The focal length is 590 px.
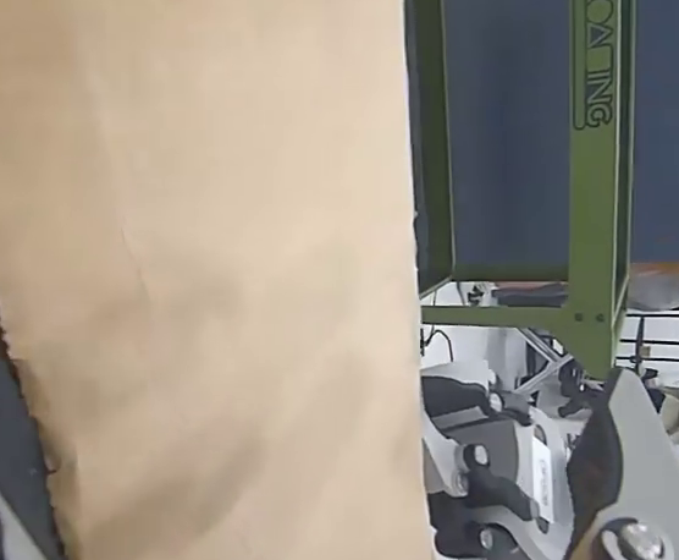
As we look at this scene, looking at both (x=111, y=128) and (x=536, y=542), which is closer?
(x=111, y=128)

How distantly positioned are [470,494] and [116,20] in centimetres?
19.7

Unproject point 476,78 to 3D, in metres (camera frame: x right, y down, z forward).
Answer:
(0.254, -0.371, 1.132)

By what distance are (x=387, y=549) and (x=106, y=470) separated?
10.6cm

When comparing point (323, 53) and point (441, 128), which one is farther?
point (441, 128)

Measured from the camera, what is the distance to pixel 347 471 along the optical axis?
161 mm

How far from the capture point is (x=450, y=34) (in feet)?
3.710

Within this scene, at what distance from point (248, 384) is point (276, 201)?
43 millimetres

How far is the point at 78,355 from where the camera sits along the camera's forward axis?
105mm

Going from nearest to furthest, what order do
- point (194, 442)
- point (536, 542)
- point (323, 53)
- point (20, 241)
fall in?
point (20, 241)
point (194, 442)
point (323, 53)
point (536, 542)

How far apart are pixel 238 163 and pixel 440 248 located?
1.118m

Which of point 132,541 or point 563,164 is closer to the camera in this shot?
point 132,541

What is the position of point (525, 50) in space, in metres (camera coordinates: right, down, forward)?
(0.328, -0.402, 1.078)

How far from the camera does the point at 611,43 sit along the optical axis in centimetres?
70.4

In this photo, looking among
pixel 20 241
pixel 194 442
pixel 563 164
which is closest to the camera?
pixel 20 241

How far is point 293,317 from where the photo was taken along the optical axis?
0.144m

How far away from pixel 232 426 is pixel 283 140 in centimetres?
6.7

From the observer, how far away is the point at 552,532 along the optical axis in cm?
23.8

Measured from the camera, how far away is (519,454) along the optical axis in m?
0.244

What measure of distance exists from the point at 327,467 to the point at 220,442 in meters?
0.040

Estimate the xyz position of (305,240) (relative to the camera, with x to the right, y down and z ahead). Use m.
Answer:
(-0.008, -0.010, 0.146)

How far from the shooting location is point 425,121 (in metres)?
1.181

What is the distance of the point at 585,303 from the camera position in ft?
2.533
